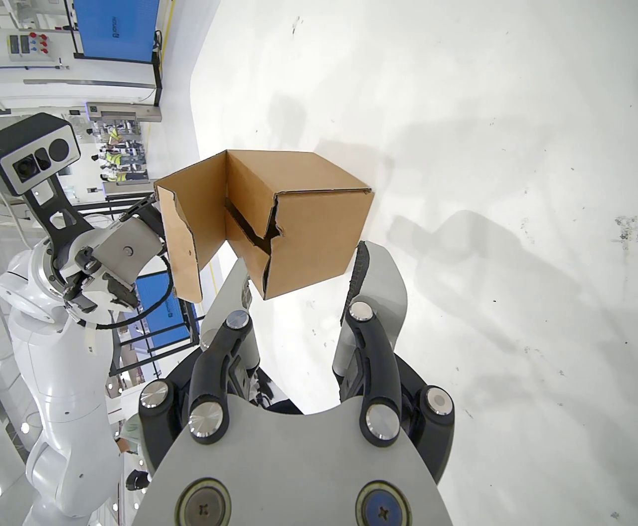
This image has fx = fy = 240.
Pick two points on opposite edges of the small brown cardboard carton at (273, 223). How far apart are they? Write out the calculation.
True size ≈ 13.4 cm
Edges: (165, 229), (366, 218)
Size in the image = √((366 - 165)² + (229 - 218)²) = 201 px
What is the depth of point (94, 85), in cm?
313.7
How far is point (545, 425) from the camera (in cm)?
11.0
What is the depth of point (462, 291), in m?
0.135
